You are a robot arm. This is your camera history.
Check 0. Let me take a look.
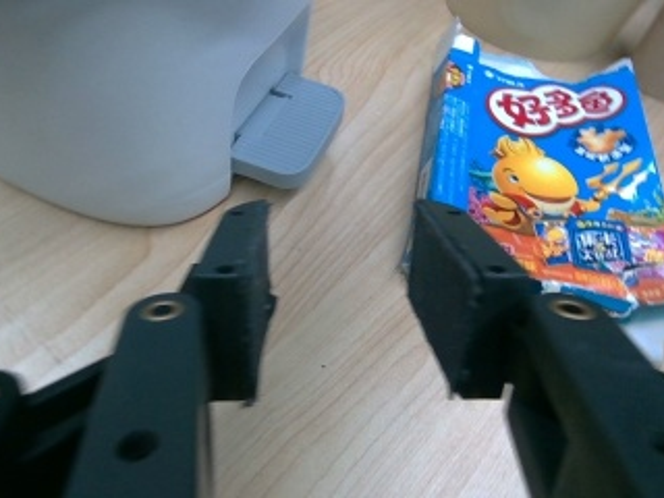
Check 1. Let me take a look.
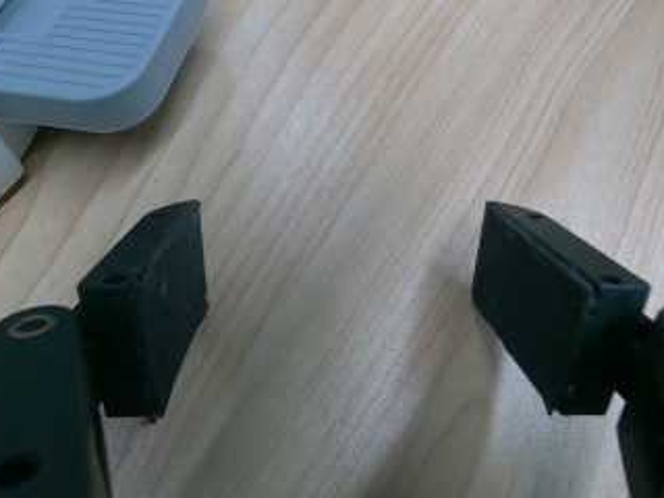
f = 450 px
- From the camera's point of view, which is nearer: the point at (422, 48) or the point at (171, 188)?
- the point at (171, 188)
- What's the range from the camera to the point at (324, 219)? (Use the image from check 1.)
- about 11.5 cm
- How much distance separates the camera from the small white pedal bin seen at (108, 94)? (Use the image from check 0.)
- about 14.6 cm
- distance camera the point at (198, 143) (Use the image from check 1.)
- about 12.2 cm
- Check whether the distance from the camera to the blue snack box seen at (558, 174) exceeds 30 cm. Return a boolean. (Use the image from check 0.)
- false
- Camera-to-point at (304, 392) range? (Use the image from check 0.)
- about 18.3 cm
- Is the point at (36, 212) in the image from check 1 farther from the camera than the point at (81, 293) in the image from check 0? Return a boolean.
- false
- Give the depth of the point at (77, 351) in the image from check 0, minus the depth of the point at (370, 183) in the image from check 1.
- 5.7 cm
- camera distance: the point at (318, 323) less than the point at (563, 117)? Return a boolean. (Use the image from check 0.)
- true
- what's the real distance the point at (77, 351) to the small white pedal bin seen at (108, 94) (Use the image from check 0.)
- about 10.2 cm
